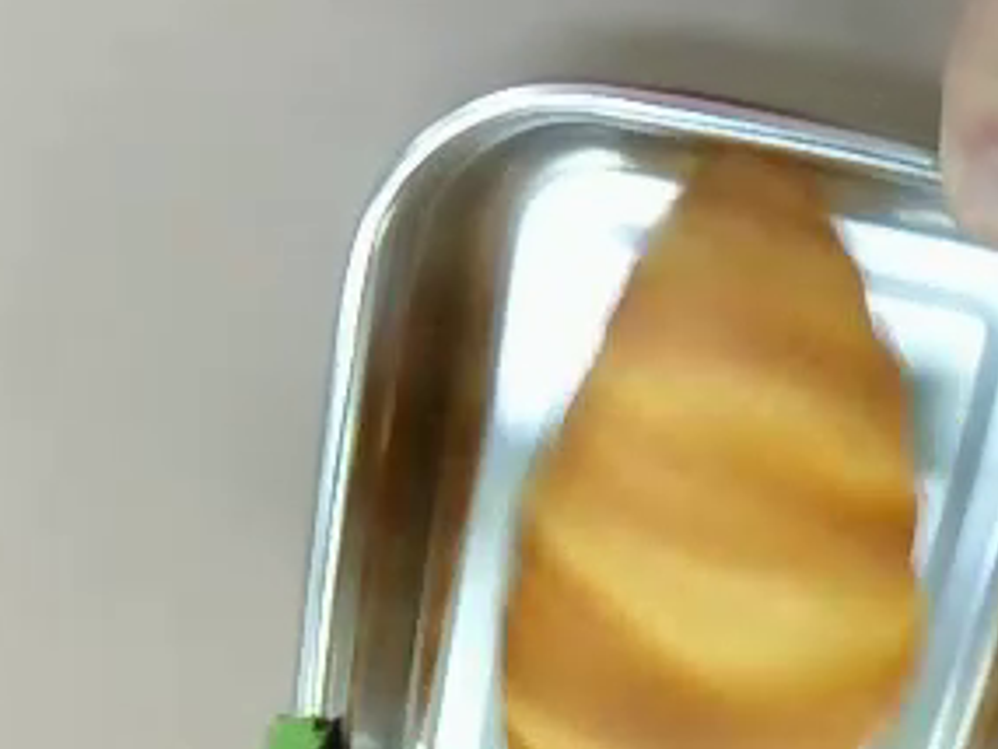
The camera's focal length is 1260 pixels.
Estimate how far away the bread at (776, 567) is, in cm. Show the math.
True span ≈ 6.1 cm
Edge pixels: (520, 546), (917, 579)
Span in the image = √((917 - 520)² + (579 - 546)²) = 398 px
Depth = focal length × true span / span in the image = 1260 × 6.1 / 398 = 19.3 cm
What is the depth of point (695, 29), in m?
0.206
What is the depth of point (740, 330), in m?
0.179
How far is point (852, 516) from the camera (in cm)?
18.3
